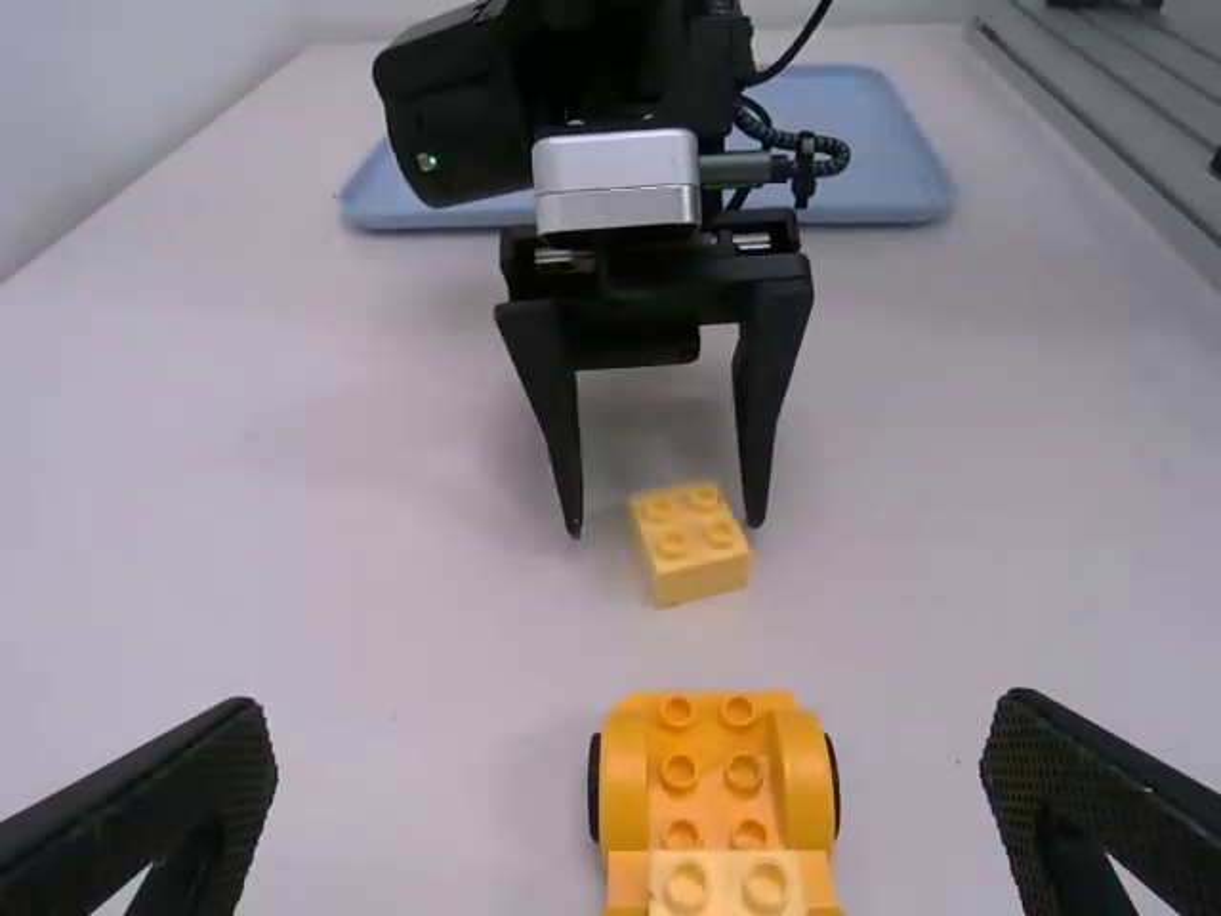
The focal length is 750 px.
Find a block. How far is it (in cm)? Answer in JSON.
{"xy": [689, 535], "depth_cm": 24.7}
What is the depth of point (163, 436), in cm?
32.3
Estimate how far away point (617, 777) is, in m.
0.176
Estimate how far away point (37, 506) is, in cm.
29.3
